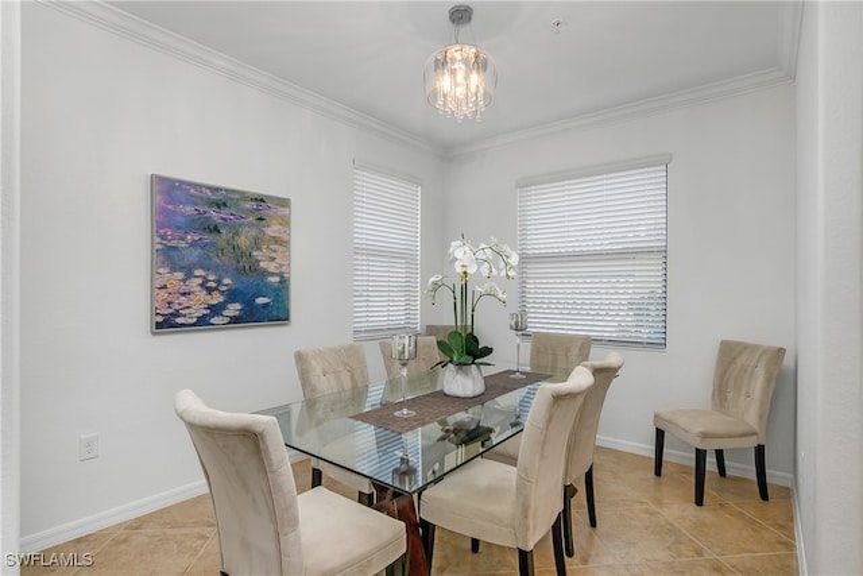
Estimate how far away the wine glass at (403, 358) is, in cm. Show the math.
Edge pixels: (404, 333), (404, 418)
Real span: about 38.6 cm
Span in the image = 418 - 333 = 85 px
Focal length: about 430 px
Distance = focal length * real span / span in the image = 430 * 38.6 / 85 = 195.3 cm
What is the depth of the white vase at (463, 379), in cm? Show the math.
Edge pixels: (441, 381), (484, 381)
Real span: about 22.6 cm
Span in the image = 484 - 441 = 43 px
Distance = focal length * real span / span in the image = 430 * 22.6 / 43 = 226.0 cm
